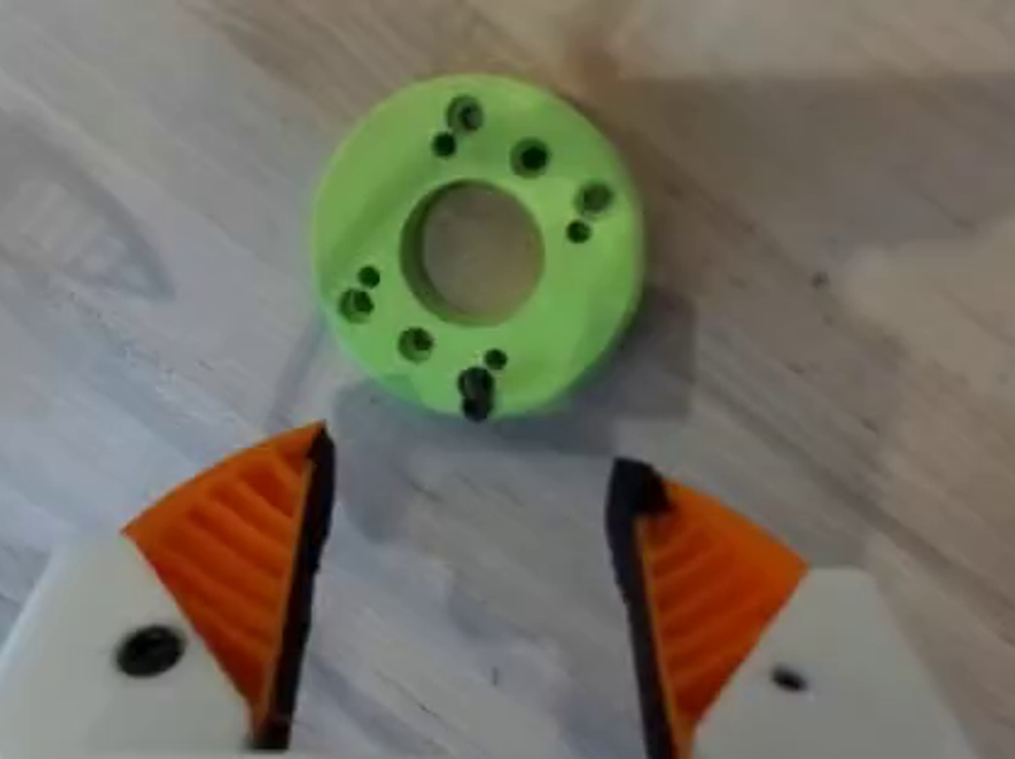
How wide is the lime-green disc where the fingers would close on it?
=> 8.6 cm.
